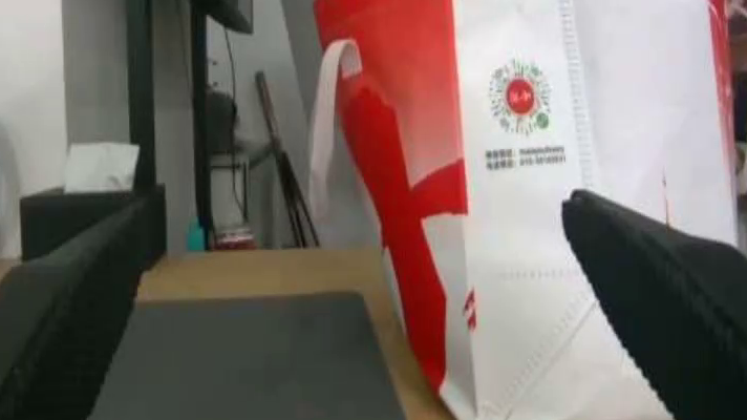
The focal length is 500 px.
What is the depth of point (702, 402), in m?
0.085
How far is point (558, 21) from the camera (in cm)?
37.6
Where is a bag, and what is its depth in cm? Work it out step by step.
Pixel: (500, 80)
Opposite edges: (310, 181), (733, 172)
Size in pixels = √((733 − 310)² + (181 − 172)²) = 423 px
Real size ≈ 32.8 cm
Depth = focal length × real size / size in pixels = 500 × 32.8 / 423 = 38.8 cm
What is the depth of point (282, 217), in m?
3.116
